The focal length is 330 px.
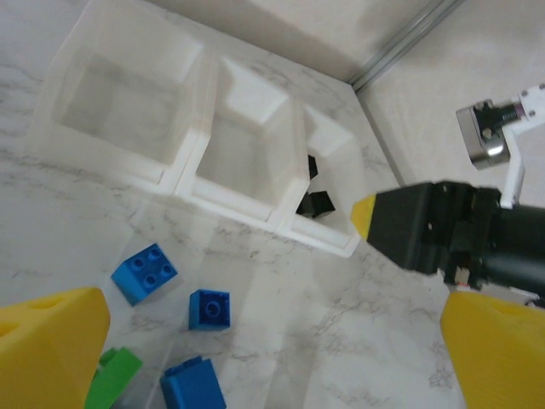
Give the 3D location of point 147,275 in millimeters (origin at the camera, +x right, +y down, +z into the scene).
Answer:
(-94, 55, 252)

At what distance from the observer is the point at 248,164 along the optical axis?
43.8 cm

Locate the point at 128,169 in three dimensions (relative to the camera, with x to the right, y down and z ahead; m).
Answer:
(-0.126, -0.029, 0.293)

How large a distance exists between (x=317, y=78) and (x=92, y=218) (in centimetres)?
55.3

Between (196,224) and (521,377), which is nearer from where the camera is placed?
(521,377)

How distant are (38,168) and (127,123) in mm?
102

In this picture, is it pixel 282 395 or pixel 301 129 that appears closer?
pixel 282 395

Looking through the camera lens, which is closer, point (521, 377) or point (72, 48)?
point (521, 377)

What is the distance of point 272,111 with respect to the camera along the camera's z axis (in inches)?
17.61

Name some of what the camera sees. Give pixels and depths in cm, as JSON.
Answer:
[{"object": "green brick", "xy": [111, 378], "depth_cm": 21.7}, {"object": "marble table", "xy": [281, 281], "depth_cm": 38.3}]

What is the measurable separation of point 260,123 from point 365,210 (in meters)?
0.266

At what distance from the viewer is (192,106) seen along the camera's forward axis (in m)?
0.321

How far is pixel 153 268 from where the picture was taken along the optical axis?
0.261 m

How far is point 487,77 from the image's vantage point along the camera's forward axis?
61.3 cm

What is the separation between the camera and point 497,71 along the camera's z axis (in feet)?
1.972

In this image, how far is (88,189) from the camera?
29.9 cm

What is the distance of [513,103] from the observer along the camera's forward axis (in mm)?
208

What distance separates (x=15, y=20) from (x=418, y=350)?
0.631 metres
